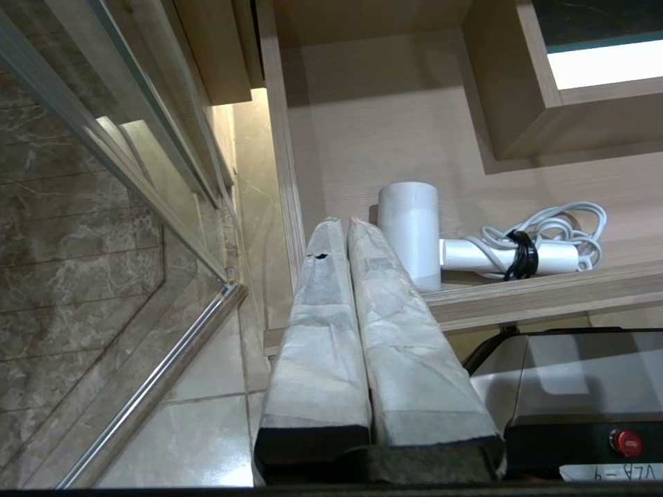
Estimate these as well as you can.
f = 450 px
Using depth, how far is point x=327, y=93 from point x=197, y=335? Answer in a sentence. The estimated distance from point x=197, y=335 to point x=327, y=93 is 40.0 cm.
How far away from the viewer does point x=119, y=250 sit? Answer in a sentence. From where the picture was taken, point x=119, y=250 is about 72.7 cm away.
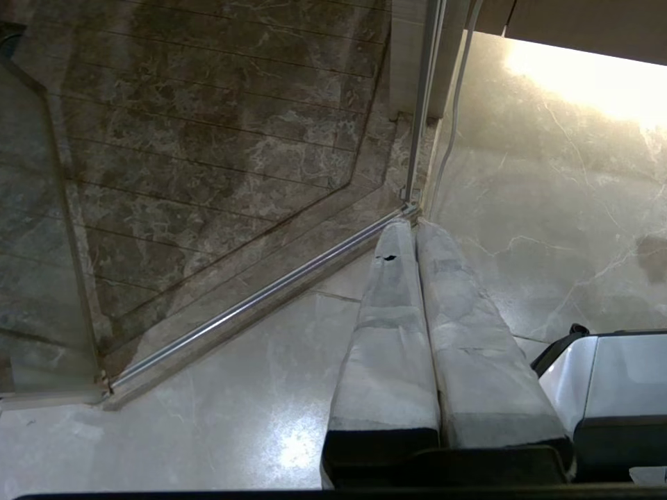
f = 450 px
Using depth, how far is point x=572, y=122 from point x=335, y=164? Answer in a sentence. The estimated distance from point x=335, y=164 to point x=572, y=122 is 43.2 cm.
How far away from the viewer does point x=359, y=212 sit? Answer in a sentence. From where the picture was taken, point x=359, y=212 is about 74.7 cm away.
